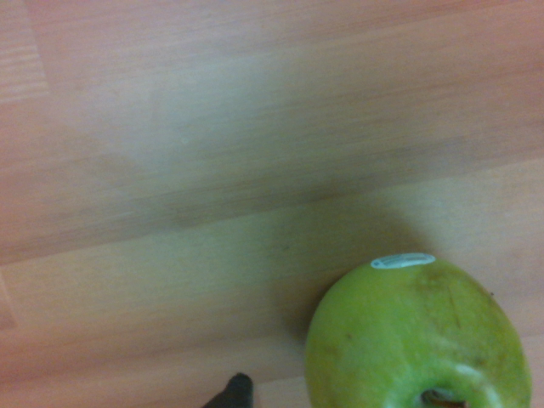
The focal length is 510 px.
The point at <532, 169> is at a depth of 7.1 inches.
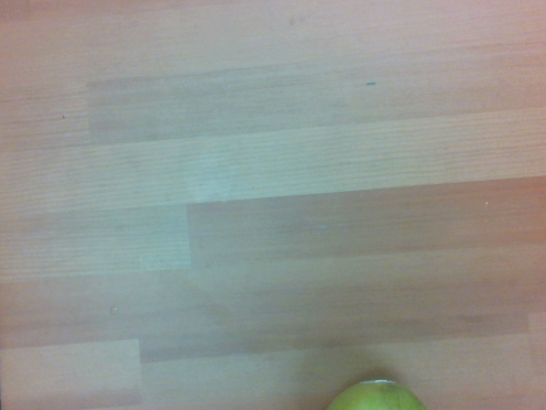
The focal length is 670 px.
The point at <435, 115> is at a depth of 17.0 inches.
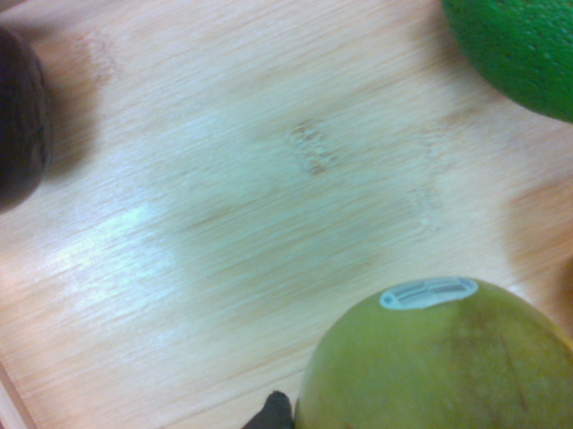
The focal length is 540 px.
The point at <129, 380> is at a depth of 8.2 inches.
